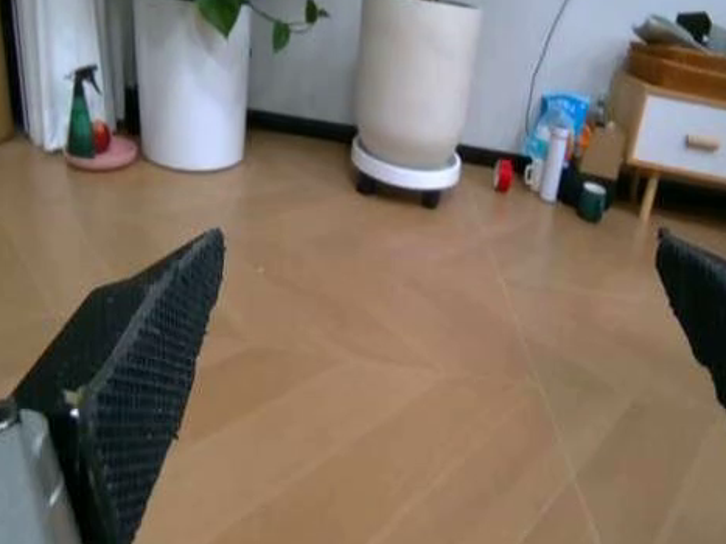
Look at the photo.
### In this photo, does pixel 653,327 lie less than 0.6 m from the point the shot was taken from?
No

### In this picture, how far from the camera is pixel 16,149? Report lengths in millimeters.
That's 1651 mm.

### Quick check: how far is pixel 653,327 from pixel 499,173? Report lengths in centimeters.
I'd say 76.6 cm.

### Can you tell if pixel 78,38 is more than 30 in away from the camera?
Yes

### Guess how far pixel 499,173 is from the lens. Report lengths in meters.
Depth: 1.911 m.

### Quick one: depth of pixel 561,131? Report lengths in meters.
About 1.841 m from the camera.

